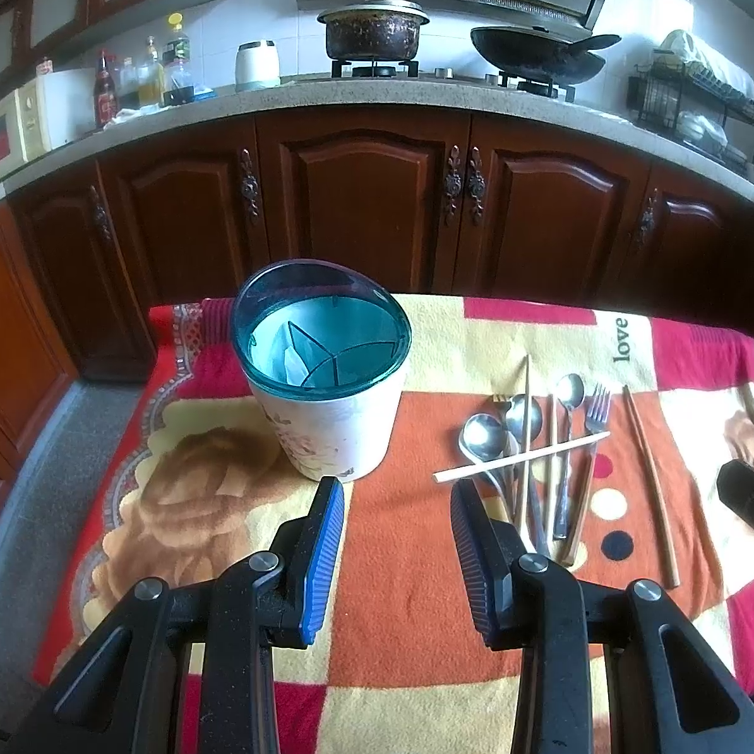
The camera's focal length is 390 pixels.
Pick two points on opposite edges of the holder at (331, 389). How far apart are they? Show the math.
Real span ~ 16.5 cm
Edges: (299, 472), (331, 263)
Apparent span = sqrt((331 - 299)**2 + (472 - 263)**2) = 211 px
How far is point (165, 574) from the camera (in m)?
0.242
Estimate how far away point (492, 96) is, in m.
0.513
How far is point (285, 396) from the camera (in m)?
0.223
